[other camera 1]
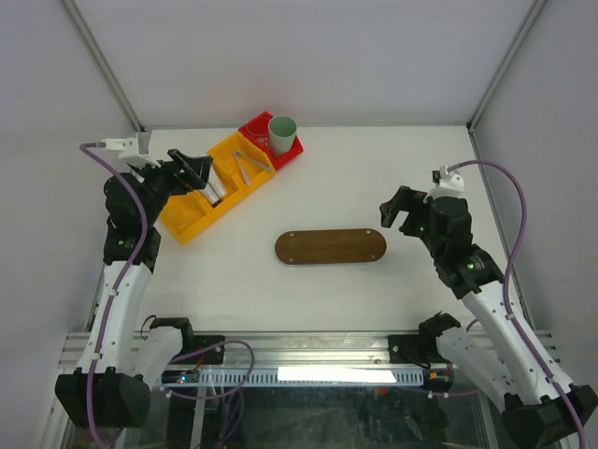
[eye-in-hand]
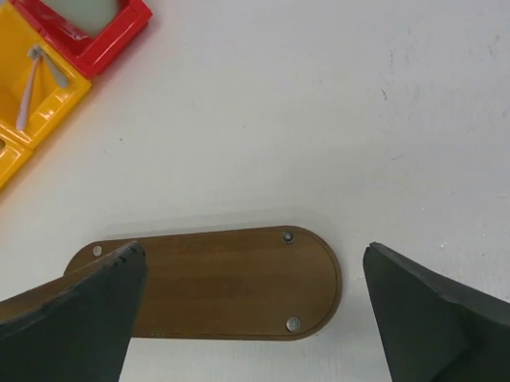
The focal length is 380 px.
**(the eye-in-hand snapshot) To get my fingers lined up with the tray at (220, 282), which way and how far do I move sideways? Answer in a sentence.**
Lining my fingers up with the tray at (220, 282) takes a sideways move of 3.5 centimetres to the left.

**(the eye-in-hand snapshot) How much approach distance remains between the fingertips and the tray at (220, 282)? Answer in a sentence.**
Counting only the direction the gripper points, the tray at (220, 282) is ahead of the jaw tips by 8.7 centimetres.

